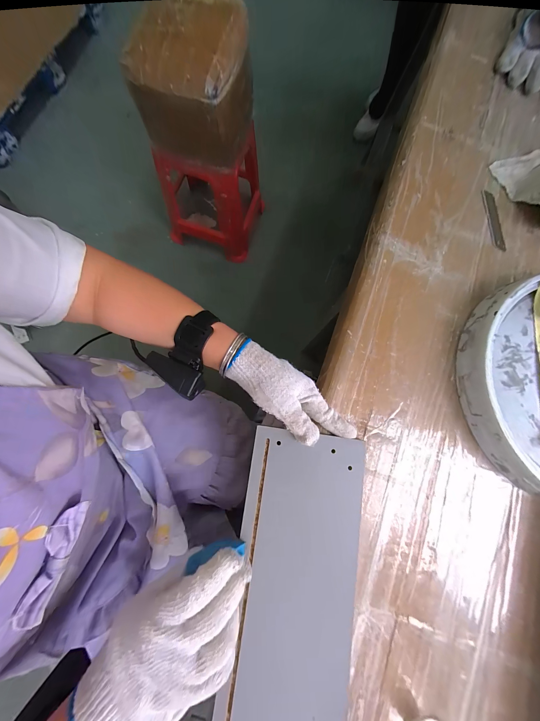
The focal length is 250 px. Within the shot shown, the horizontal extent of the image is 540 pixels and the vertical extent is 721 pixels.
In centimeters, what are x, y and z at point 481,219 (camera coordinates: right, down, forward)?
(31.4, -20.8, 36.4)

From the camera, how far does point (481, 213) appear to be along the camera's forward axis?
0.36 metres

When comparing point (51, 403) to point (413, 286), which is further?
point (413, 286)

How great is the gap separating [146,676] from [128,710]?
1.8cm

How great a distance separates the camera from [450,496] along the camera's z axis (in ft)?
0.97

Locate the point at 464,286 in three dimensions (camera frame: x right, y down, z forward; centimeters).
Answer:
(27.0, -10.3, 34.0)

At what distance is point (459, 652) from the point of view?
267 millimetres

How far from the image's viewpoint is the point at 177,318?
0.899 feet

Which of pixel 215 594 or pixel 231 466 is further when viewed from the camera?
pixel 231 466

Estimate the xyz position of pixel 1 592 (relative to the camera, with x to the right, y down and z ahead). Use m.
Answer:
(-0.166, 0.143, 0.152)

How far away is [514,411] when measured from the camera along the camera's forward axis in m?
0.30

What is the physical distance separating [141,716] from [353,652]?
0.677 ft

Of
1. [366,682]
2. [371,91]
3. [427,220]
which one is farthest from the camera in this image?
[371,91]

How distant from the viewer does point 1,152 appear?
1.17 m

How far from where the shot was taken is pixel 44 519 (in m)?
0.18

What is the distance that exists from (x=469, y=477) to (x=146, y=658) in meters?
0.36

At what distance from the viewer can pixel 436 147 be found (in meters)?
0.38

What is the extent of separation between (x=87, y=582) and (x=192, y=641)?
0.629 feet

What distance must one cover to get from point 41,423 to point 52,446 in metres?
0.02

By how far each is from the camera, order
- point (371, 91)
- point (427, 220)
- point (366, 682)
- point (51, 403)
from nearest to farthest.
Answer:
point (51, 403)
point (366, 682)
point (427, 220)
point (371, 91)

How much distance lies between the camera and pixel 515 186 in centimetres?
37.8

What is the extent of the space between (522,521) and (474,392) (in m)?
0.17
